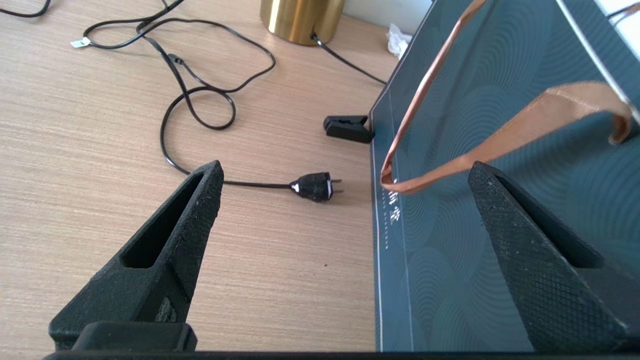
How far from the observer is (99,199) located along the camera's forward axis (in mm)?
294

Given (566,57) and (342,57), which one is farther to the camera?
(342,57)

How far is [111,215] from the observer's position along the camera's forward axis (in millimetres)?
289

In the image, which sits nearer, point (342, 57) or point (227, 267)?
point (227, 267)

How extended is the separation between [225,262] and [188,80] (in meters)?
0.232

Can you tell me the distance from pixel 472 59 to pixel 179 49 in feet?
1.163

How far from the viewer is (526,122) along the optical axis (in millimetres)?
123

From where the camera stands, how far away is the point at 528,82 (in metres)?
0.175

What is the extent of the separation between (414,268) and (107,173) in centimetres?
29.7

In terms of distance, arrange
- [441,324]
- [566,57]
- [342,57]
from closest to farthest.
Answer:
[566,57] < [441,324] < [342,57]

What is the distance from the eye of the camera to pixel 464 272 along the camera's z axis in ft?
0.678

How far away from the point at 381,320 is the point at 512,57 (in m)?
0.237

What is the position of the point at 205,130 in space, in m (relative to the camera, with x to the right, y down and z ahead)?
(-0.131, -0.057, 0.363)

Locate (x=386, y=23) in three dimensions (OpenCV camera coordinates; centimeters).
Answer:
(11.4, -27.7, 56.4)

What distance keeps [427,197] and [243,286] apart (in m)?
0.180

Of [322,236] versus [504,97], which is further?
[322,236]

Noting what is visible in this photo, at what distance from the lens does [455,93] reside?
248 mm

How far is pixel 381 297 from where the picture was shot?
30.6cm

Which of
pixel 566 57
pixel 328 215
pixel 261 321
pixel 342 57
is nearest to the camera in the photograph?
pixel 566 57

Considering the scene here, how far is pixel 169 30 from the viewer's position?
425 millimetres

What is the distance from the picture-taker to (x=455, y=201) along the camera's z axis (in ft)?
0.752

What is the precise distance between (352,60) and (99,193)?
38.1 centimetres

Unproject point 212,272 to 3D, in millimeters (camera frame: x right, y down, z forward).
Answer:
(-98, 82, 289)
